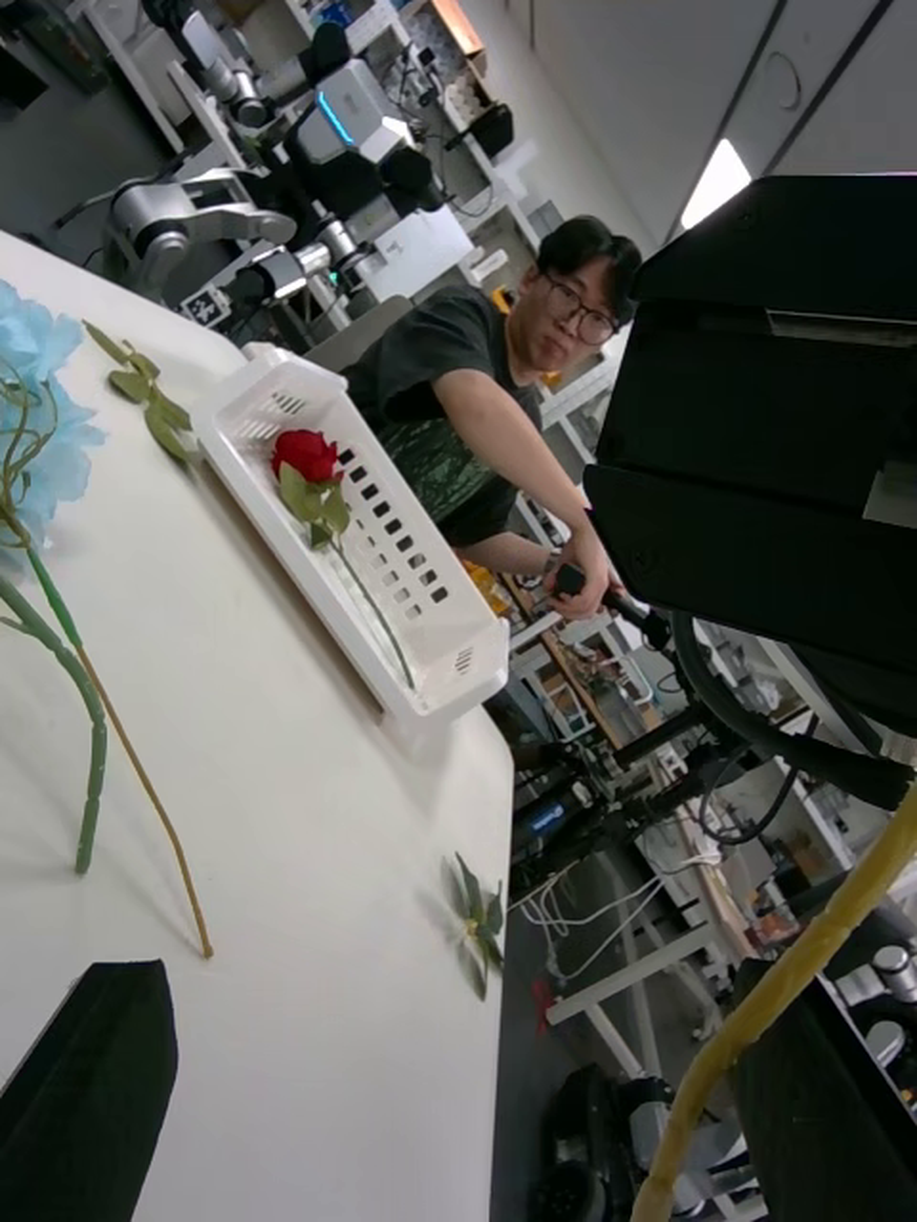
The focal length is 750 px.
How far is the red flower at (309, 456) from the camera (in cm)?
82.1
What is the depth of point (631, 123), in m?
4.795
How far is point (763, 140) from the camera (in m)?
3.623
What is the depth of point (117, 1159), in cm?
8.9
